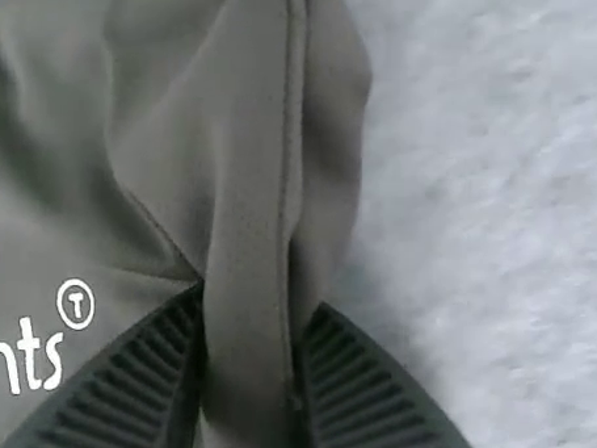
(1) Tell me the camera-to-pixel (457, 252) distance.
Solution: 15.7 cm.
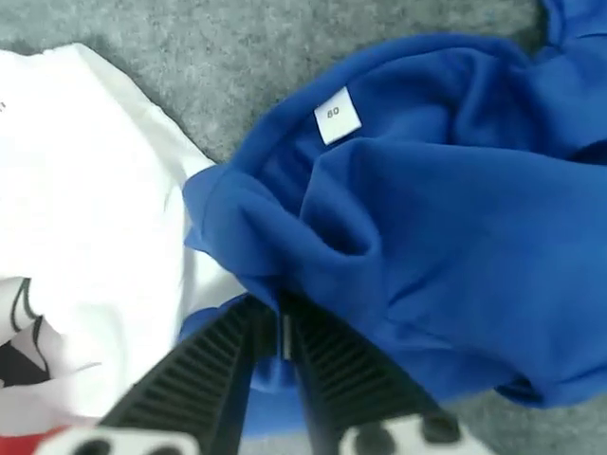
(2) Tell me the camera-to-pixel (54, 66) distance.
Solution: 15.4 cm.
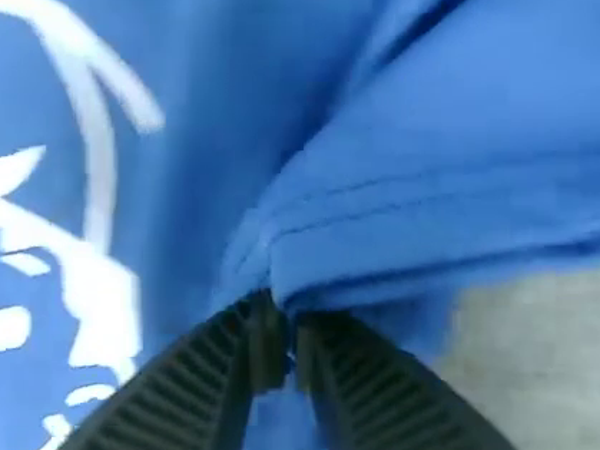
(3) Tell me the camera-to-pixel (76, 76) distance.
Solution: 15.2 cm.
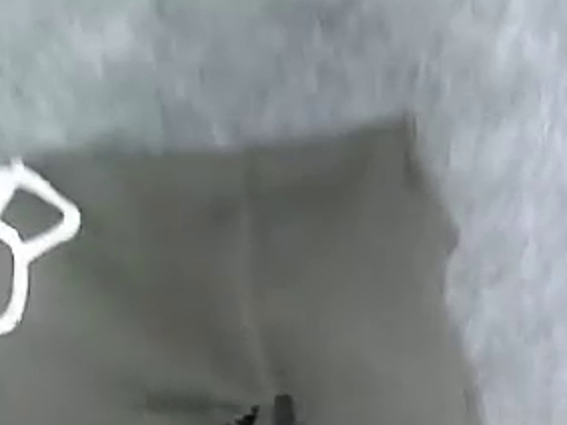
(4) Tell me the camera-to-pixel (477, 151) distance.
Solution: 23.7 cm.
